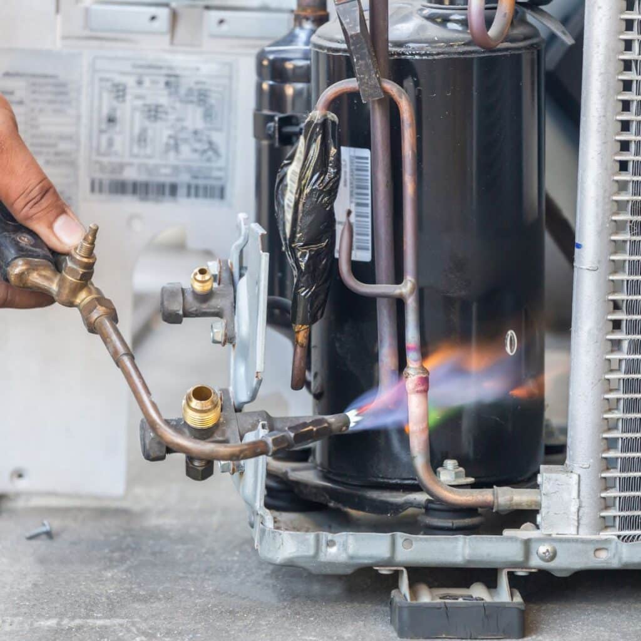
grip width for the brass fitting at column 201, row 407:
0.9 inches
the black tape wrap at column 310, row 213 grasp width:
1.1 inches
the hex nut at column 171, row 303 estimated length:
0.9 inches
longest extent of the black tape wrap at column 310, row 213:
4.3 inches
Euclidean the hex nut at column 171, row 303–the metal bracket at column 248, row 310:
1.6 inches
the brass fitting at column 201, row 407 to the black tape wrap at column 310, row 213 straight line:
4.4 inches
